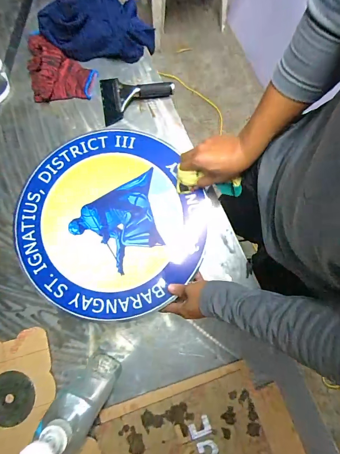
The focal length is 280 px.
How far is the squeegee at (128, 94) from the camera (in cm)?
68.4
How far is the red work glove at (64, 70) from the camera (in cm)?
68.8
